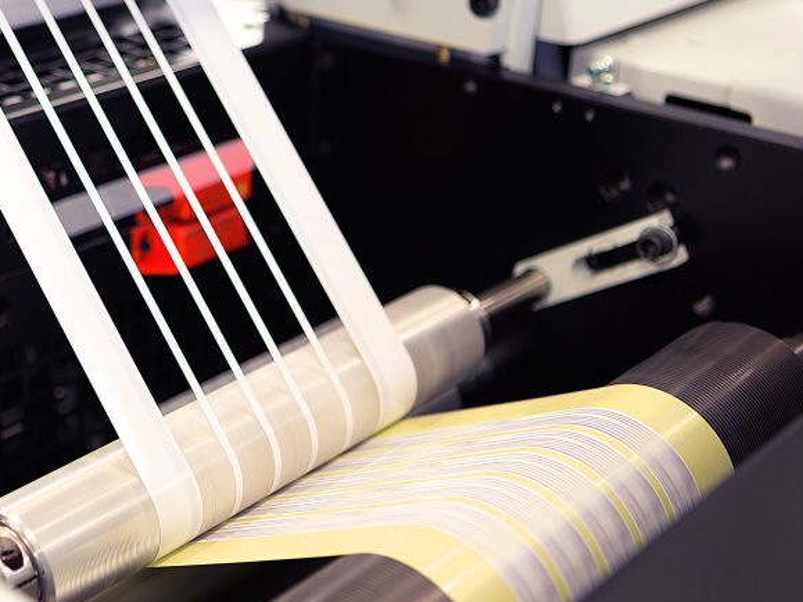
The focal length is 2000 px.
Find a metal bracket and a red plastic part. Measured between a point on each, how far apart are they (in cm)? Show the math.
Metal bracket: at (599, 278), depth ~ 140.8 cm
Red plastic part: at (185, 212), depth ~ 138.6 cm
Gap in the image plane ~ 29.5 cm
Depth gap = 140.8 - 138.6 = 2.2 cm
Straight-line distance = sqrt(gap in the image plane**2 + depth gap**2) = sqrt(29.5**2 + 2.2**2) = 29.6 cm
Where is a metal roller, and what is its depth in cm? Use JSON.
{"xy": [118, 508], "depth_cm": 111.7}
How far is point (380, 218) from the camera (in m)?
1.574
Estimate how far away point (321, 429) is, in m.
1.213
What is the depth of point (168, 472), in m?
1.138
